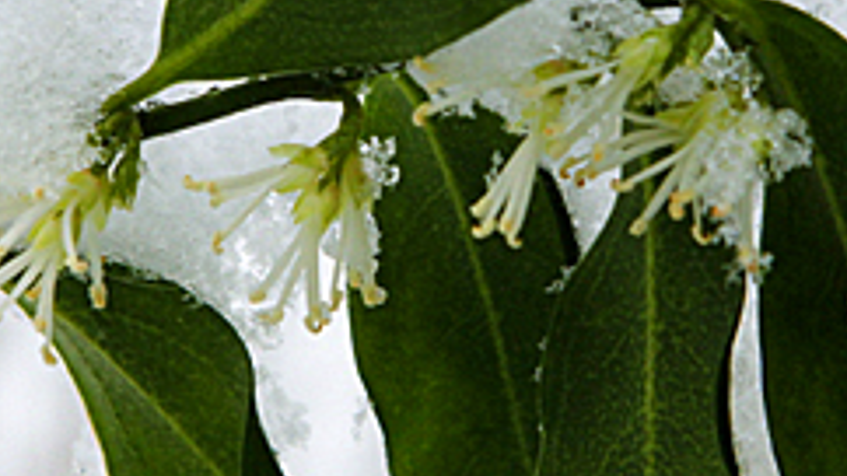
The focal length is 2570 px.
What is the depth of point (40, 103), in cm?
17.2
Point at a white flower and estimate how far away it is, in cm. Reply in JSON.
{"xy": [558, 120], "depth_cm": 16.5}
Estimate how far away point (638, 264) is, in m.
0.169
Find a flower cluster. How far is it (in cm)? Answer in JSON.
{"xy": [642, 131], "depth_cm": 16.6}
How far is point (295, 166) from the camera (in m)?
0.178
